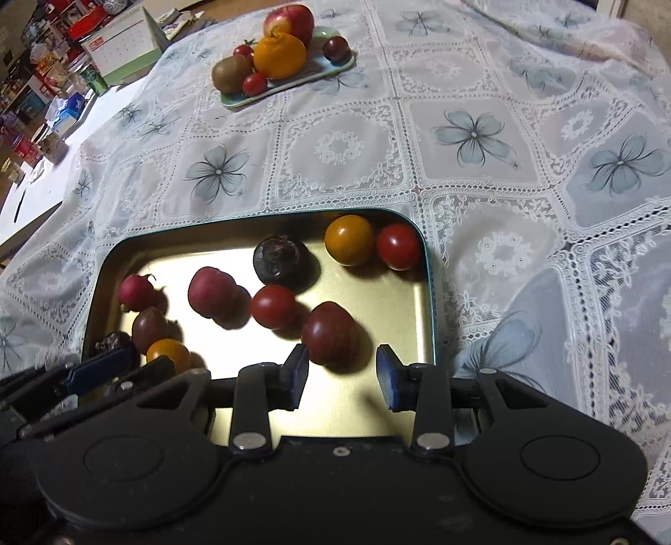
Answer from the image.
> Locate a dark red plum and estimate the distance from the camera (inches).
<329, 332>, 7.8 inches
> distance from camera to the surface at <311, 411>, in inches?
8.2 inches.
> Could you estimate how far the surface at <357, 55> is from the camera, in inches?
13.8 inches.
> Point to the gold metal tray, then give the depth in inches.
<377, 335>, 8.8 inches
